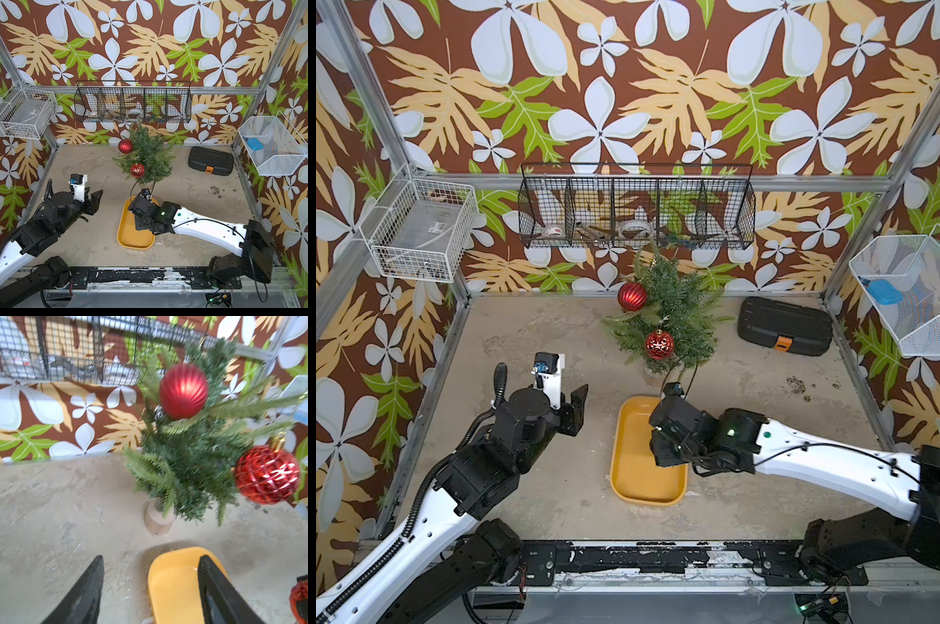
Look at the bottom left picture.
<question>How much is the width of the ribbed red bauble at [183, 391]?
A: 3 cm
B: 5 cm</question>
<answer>B: 5 cm</answer>
